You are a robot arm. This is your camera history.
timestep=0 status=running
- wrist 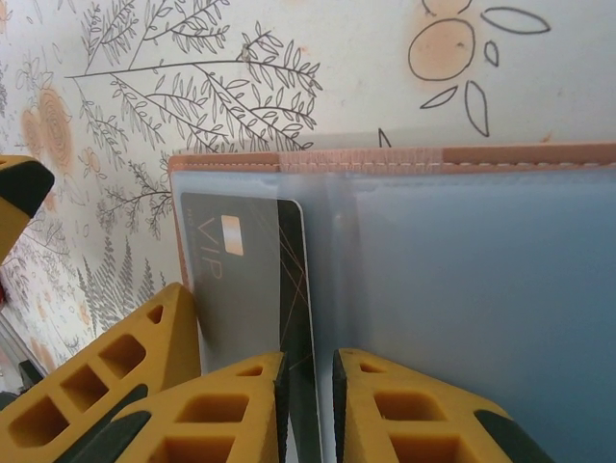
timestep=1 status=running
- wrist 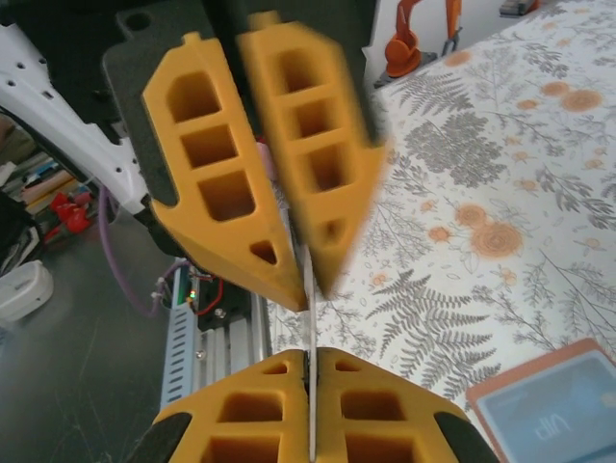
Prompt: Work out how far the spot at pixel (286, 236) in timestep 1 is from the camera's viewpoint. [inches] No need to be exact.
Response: 3 in

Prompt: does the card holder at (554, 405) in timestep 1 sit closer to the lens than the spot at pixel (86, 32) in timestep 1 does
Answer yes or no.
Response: No

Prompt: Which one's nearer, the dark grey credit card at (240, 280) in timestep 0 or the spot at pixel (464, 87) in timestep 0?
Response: The spot at pixel (464, 87) in timestep 0

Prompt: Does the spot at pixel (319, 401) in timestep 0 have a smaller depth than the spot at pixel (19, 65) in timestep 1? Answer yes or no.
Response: Yes

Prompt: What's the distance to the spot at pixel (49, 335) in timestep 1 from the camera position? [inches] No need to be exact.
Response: 23 in

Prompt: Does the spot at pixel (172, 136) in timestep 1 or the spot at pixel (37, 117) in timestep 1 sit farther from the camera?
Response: The spot at pixel (37, 117) in timestep 1

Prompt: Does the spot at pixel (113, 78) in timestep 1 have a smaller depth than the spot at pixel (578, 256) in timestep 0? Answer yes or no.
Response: No

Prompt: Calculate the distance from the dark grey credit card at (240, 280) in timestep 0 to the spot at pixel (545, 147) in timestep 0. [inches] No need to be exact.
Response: 3 in

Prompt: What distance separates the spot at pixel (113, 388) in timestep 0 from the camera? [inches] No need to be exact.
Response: 4 in

